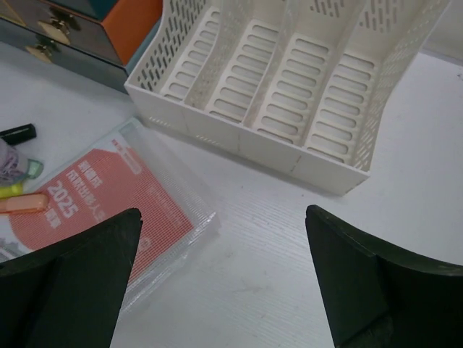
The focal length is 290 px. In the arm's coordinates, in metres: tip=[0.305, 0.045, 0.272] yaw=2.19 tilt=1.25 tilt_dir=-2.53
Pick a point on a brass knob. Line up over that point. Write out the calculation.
Brass knob: pixel (56, 29)
Going straight down, the gripper lands at: (227, 259)
Error right in the image ~ -0.205 m
Error up in the image ~ 0.254 m
Image right, in the arm's axes = (cos(yaw), sin(yaw)) = (cos(2.19), sin(2.19)) = (-0.580, 0.814)
Image up, in the arm's axes = (-sin(yaw), cos(yaw)) = (-0.814, -0.580)
Move = error right * image right + error up * image up = -0.205 * (-0.580, 0.814) + 0.254 * (-0.814, -0.580) = (-0.088, -0.314) m
New position = tip + move = (0.305, 0.045) + (-0.088, -0.314) = (0.217, -0.269) m
Length of the move = sqrt((-0.088)**2 + (-0.314)**2) = 0.326 m
Lined up already (within 0.02 m)? 0.326 >= 0.02, so no
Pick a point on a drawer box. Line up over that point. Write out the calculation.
Drawer box: pixel (113, 39)
Going straight down, the gripper lands at: (227, 259)
Error right in the image ~ -0.134 m
Error up in the image ~ 0.237 m
Image right, in the arm's axes = (cos(yaw), sin(yaw)) = (cos(2.19), sin(2.19)) = (-0.580, 0.814)
Image up, in the arm's axes = (-sin(yaw), cos(yaw)) = (-0.814, -0.580)
Move = error right * image right + error up * image up = -0.134 * (-0.580, 0.814) + 0.237 * (-0.814, -0.580) = (-0.115, -0.247) m
New position = tip + move = (0.305, 0.045) + (-0.115, -0.247) = (0.190, -0.202) m
Length of the move = sqrt((-0.115)**2 + (-0.247)**2) = 0.272 m
Lined up already (within 0.02 m)? 0.272 >= 0.02, so no
